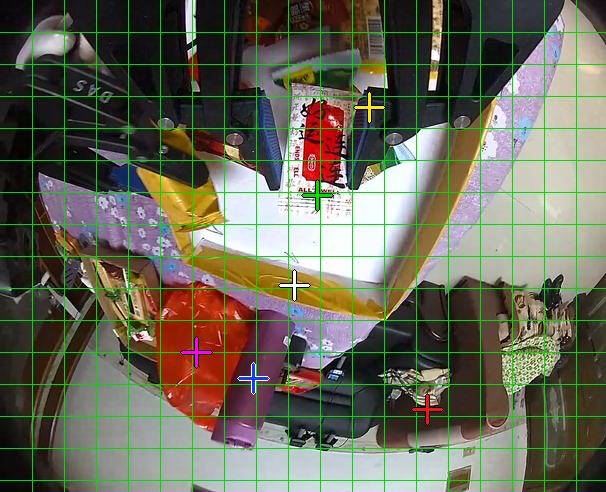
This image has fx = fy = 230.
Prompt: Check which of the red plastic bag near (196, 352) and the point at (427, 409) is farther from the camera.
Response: the point at (427, 409)

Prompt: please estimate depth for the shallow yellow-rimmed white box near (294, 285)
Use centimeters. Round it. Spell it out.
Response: twenty-four centimetres

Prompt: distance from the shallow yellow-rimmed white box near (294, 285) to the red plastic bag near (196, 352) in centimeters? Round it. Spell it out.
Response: twenty centimetres

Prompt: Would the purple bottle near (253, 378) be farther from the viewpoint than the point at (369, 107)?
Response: yes

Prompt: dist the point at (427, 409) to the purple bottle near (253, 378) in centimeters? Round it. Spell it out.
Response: one hundred twenty centimetres

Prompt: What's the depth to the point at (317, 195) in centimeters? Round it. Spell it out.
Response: eleven centimetres

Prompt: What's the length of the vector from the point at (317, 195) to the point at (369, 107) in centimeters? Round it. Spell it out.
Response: five centimetres

